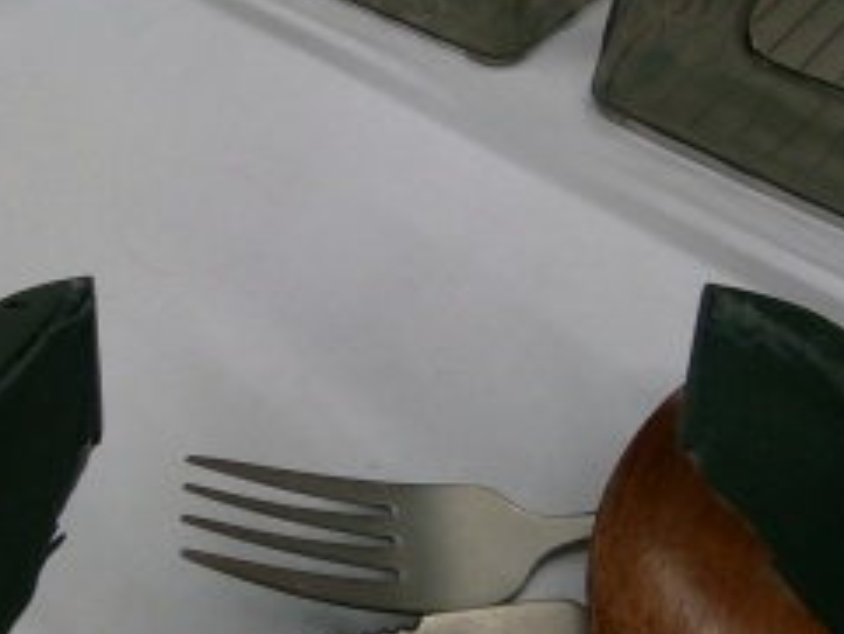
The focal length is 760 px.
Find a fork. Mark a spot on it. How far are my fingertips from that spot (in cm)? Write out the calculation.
Where the fingertips would meet: at (374, 307), depth ≈ 11.2 cm
Fork: at (453, 548), depth ≈ 13.4 cm
Ahead = object depth - fingertip depth = 13.4 - 11.2 = 2.2 cm
Right of the fingertips ≈ 1.6 cm
Down from the fingertips ≈ 4.4 cm
Straight-line distance = √(ahead² + right² + down²) = √(2.2² + 1.6² + 4.4²) = 5.2 cm
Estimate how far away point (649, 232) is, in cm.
18.2
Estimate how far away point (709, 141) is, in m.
0.192
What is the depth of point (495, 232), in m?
0.186
